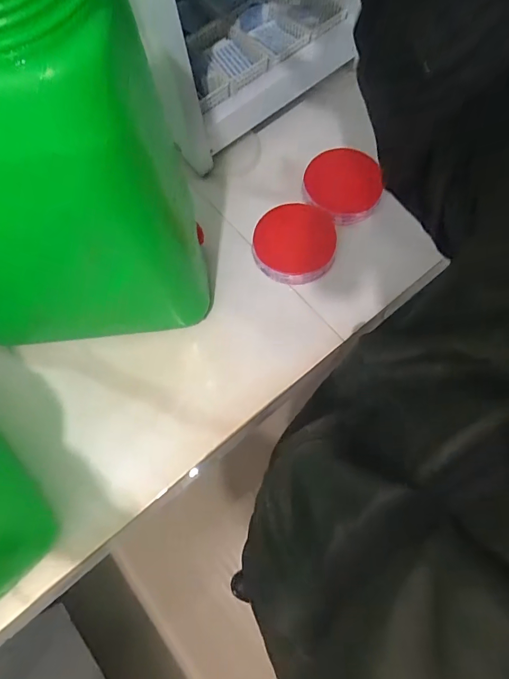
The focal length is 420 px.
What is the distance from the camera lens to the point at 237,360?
57.4cm

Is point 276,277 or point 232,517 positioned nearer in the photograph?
point 276,277

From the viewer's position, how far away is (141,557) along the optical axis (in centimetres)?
127.7

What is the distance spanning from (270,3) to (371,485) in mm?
732

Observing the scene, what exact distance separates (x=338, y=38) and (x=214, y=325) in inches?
19.51

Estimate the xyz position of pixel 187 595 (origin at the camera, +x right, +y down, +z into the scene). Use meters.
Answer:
(-0.208, 0.796, 1.300)

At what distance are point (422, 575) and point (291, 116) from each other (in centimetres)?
68.6

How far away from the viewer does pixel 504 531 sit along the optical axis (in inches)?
6.99

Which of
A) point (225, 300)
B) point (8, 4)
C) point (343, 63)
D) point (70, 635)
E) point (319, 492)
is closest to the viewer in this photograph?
point (8, 4)

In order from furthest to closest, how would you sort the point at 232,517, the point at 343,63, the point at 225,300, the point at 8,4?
the point at 232,517, the point at 343,63, the point at 225,300, the point at 8,4

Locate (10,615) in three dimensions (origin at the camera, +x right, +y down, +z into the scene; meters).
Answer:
(-0.283, 0.319, 0.484)

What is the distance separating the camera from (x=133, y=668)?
1168 millimetres

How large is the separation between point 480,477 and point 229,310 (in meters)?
0.42

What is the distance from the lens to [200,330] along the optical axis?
58.5cm

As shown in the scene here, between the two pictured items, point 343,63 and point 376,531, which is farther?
point 343,63

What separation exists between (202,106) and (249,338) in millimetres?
347

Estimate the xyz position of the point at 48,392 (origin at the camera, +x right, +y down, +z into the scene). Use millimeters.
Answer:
(-280, 72, 567)

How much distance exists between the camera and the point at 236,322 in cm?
58.8

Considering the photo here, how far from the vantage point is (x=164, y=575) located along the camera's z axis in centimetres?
129.0

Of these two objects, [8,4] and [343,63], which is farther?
[343,63]

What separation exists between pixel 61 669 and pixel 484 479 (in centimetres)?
101.2

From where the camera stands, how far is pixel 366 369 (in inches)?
16.13

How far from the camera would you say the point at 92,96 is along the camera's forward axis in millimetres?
256
